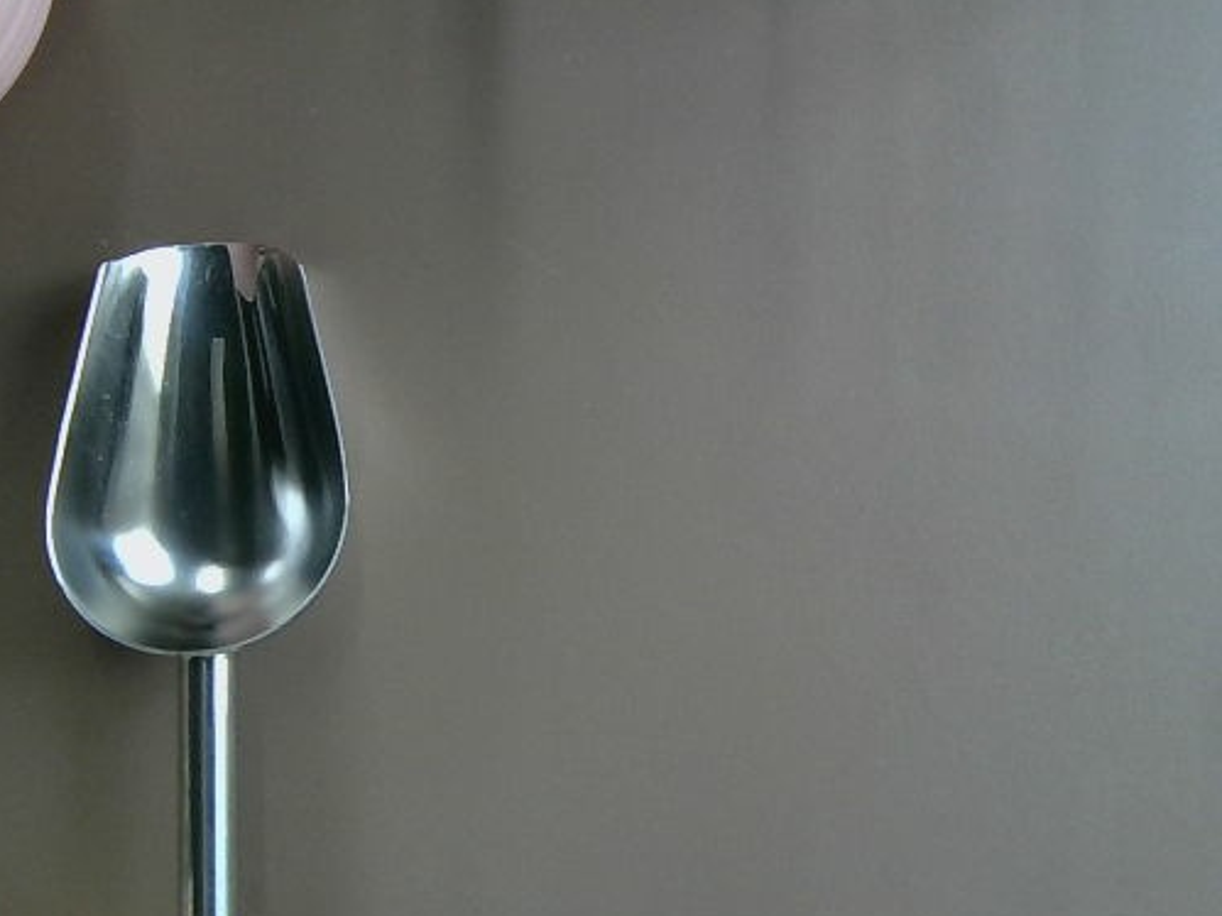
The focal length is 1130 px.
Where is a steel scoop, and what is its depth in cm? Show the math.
Pixel: (194, 503)
Edges: (52, 561), (294, 613)
Span in pixels = sqrt((294 - 52)^2 + (613 - 561)^2) = 248 px
Physical span ≈ 7.9 cm
Depth = focal length * physical span / span in pixels = 1130 * 7.9 / 248 = 36.0 cm
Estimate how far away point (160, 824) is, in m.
0.416
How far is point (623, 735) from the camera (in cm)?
43.3
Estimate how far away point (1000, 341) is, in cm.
44.8
